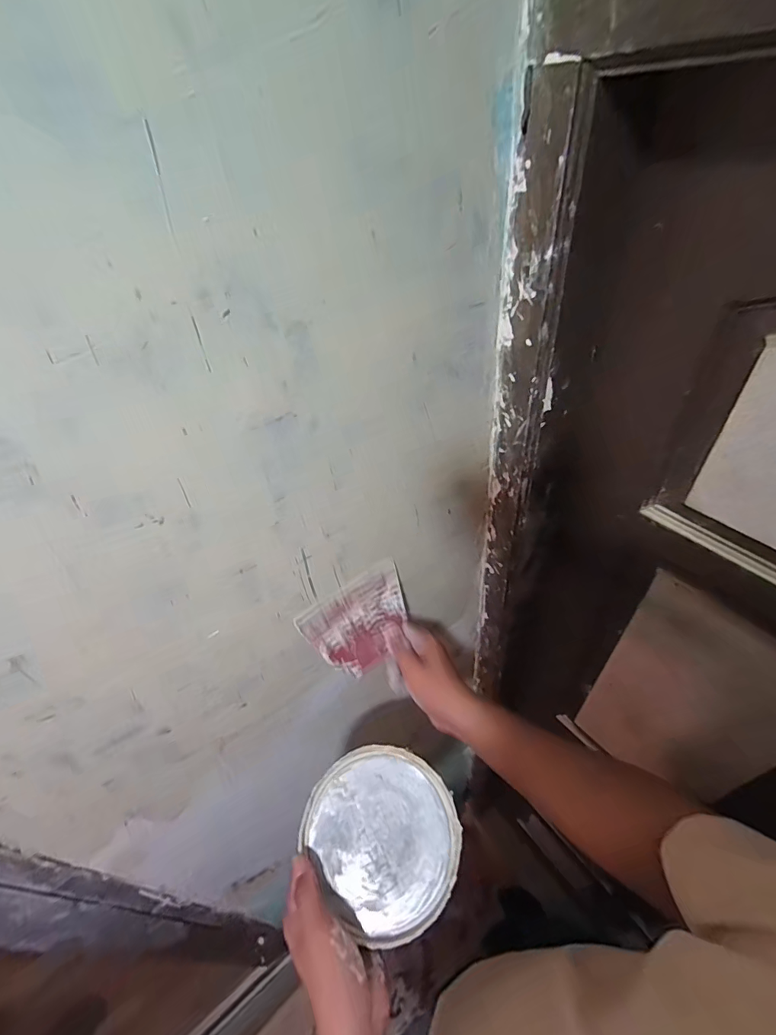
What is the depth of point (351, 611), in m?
0.492
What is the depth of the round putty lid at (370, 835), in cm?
42.7
